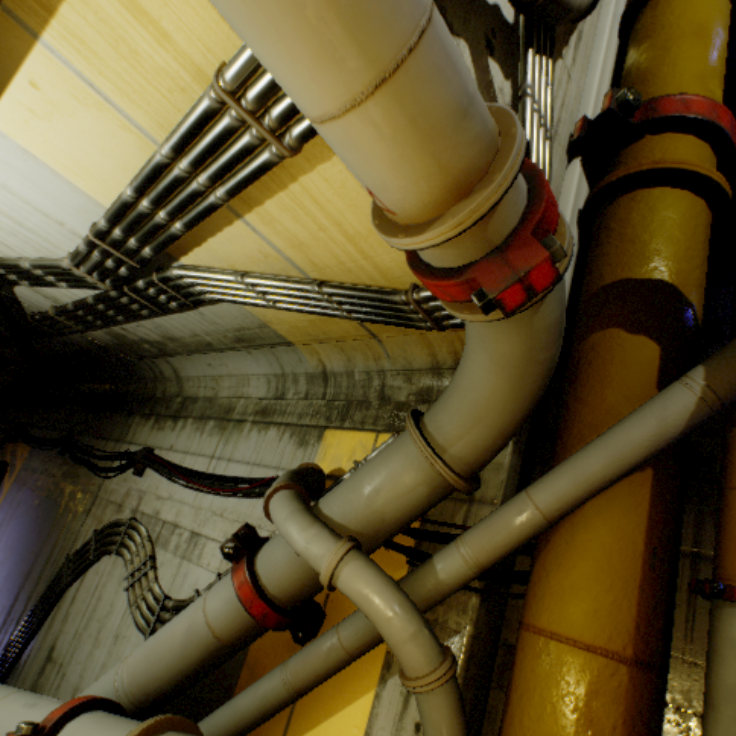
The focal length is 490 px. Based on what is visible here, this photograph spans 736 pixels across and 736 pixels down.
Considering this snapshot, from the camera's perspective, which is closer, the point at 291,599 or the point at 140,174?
the point at 140,174

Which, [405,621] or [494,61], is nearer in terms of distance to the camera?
[405,621]

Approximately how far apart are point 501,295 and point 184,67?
1756mm

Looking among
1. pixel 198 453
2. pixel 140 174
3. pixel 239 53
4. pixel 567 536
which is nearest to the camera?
pixel 239 53

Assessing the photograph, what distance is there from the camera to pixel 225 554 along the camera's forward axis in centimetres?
326

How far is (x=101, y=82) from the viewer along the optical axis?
2523mm

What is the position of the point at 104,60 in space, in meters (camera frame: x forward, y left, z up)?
(2.39, 1.23, 1.43)

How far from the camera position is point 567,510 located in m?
2.62

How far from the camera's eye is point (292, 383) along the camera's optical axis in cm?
519

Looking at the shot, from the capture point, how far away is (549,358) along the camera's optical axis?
2481 millimetres

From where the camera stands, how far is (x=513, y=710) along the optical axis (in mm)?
2405

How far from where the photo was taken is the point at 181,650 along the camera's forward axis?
3.33 meters

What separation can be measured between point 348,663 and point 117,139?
3443 mm

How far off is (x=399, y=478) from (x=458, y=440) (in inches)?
17.1

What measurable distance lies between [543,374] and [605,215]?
1.74 meters

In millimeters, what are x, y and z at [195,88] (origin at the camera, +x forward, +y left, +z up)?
(2374, 805, 1290)

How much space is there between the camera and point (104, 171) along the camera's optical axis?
319cm

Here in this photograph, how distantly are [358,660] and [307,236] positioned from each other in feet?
9.46

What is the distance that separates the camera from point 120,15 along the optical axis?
2152mm

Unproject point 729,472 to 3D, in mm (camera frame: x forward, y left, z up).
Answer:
(2578, -1944, -570)

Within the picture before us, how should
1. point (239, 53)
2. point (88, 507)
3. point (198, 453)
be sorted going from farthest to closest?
point (88, 507) → point (198, 453) → point (239, 53)

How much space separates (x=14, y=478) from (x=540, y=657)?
34.3 ft

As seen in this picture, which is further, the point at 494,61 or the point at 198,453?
the point at 198,453
